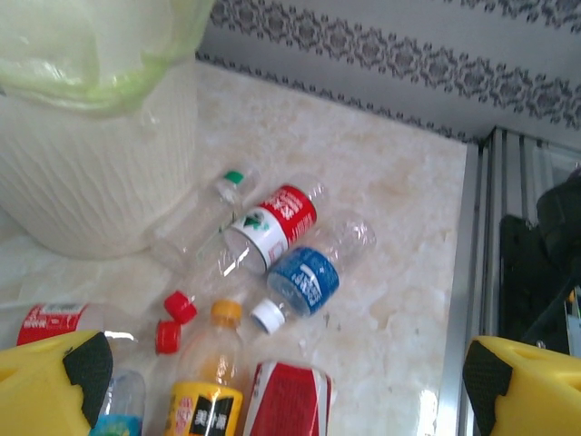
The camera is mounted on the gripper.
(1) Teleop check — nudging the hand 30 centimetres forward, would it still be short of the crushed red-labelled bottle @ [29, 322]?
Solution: no
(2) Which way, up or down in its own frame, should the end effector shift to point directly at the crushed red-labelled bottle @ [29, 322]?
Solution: It's down.
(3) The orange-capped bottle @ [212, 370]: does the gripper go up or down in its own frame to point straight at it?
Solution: Move the gripper down.
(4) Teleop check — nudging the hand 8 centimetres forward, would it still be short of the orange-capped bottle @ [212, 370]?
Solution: yes
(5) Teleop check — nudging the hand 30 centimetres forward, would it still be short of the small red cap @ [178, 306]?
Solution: no
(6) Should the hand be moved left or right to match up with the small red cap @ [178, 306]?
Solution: The small red cap @ [178, 306]? left.
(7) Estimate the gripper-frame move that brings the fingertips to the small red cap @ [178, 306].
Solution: The gripper should go 10.3 centimetres left, 15.0 centimetres down and 19.9 centimetres forward.
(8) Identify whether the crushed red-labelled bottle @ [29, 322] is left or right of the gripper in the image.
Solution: Left, no doubt.
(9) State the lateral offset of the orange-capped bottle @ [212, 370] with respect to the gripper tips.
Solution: About 6.2 centimetres left.
